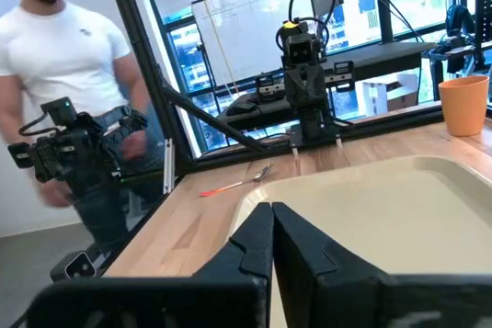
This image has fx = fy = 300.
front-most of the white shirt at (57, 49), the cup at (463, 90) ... The cup.
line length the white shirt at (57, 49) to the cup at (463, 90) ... 991 mm.
